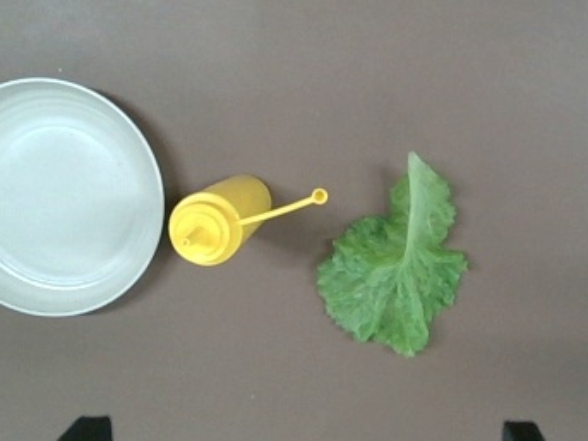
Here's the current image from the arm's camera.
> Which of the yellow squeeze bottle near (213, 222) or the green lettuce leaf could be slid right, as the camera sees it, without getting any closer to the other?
the green lettuce leaf
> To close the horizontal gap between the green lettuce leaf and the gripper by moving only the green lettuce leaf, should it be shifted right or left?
left
